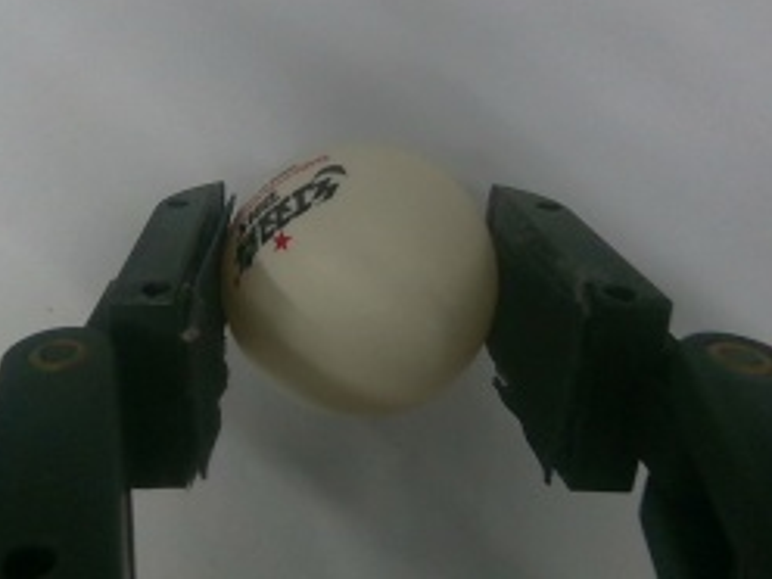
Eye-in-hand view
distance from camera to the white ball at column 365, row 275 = 0.08 metres
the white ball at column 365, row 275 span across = 0.04 metres
